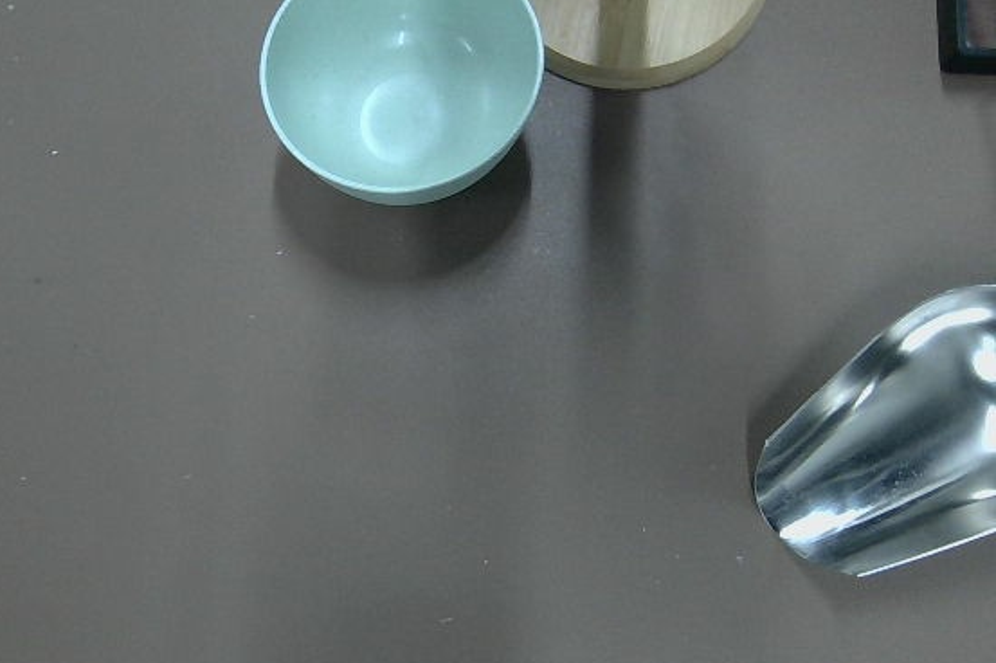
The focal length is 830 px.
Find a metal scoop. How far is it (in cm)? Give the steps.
Pixel: (878, 476)
Opposite edges: (875, 339), (875, 572)
Size in the image = 572 - 339 = 233 px
True size ≈ 10.1 cm
Depth = focal length · true size / size in the image = 830 · 10.1 / 233 = 36.0 cm
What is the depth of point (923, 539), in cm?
35.2
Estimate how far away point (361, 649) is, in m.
0.385
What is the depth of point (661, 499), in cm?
38.7
